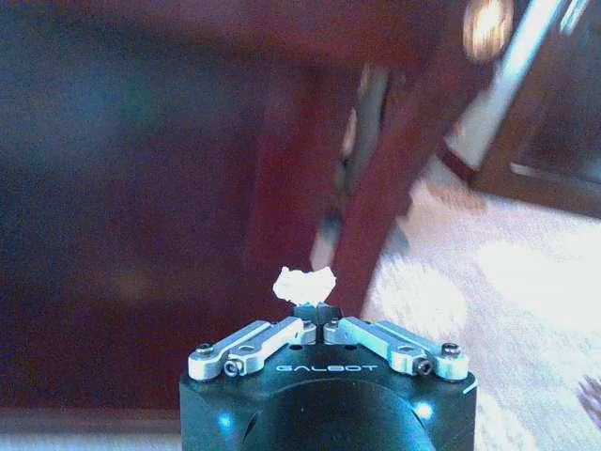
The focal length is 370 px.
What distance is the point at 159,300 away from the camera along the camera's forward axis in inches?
26.85

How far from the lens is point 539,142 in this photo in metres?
1.69

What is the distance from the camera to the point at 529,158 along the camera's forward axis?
1710 millimetres

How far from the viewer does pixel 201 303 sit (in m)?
0.71

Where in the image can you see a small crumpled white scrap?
(305, 280)

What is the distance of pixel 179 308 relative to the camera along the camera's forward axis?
69.8cm
